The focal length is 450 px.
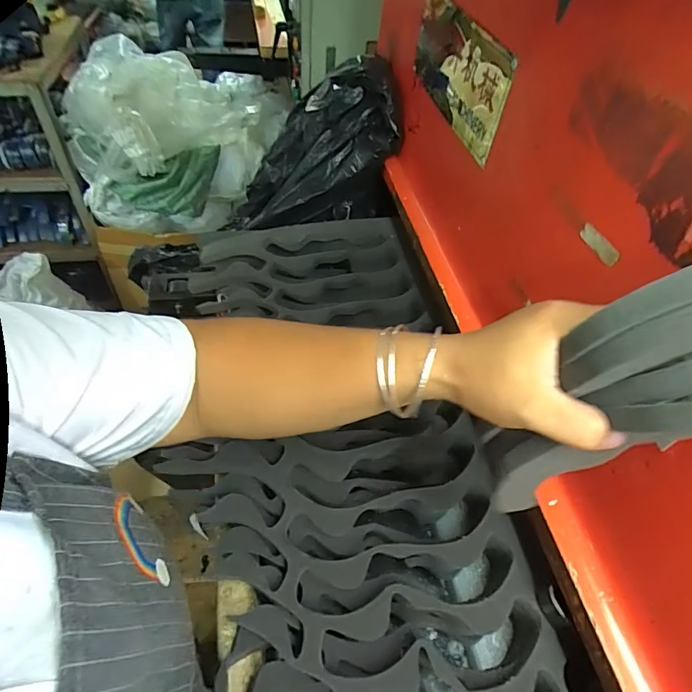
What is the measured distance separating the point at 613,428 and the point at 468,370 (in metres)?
0.080

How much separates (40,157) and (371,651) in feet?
4.787

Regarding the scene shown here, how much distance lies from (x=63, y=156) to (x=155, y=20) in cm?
117.6

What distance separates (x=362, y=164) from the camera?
71.0cm

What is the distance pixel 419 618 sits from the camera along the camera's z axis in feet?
1.424

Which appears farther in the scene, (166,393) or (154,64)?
(154,64)

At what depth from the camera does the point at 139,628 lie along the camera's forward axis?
229 millimetres

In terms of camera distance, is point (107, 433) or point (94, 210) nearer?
point (107, 433)

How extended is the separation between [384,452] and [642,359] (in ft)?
1.048

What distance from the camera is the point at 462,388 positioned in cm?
27.3

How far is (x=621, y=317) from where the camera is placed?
20.9 centimetres

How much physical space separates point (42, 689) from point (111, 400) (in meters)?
0.141

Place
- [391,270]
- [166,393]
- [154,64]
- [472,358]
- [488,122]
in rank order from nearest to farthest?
[472,358] → [166,393] → [488,122] → [391,270] → [154,64]

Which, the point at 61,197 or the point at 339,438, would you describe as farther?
the point at 61,197

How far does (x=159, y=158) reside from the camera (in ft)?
3.970

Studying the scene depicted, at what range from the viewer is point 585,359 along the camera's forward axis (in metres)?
0.226

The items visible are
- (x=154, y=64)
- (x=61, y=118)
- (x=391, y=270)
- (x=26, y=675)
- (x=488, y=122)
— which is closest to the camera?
(x=26, y=675)

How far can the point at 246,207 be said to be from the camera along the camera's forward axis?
107.9 centimetres

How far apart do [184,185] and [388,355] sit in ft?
4.108

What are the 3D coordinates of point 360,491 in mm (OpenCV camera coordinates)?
(16, 160, 491)

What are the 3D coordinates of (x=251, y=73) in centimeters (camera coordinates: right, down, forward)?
(-29.7, -85.6, 140.5)

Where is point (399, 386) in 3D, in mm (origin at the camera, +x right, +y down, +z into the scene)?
(35, 27, 297)

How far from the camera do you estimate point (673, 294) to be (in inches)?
7.62
